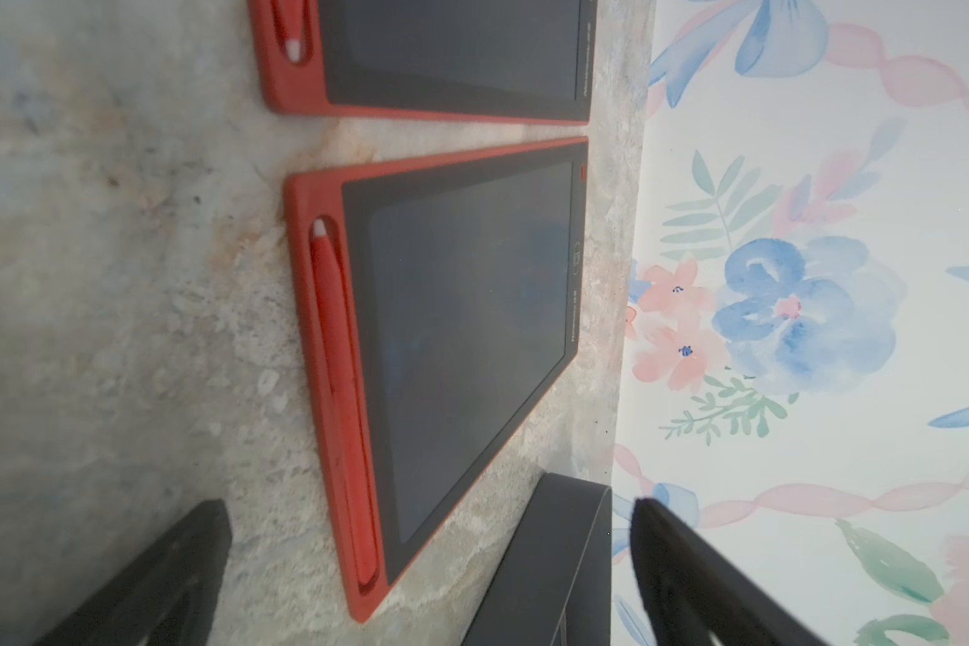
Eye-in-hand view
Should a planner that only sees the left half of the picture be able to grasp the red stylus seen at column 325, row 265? Yes.
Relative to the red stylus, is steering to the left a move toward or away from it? Toward.
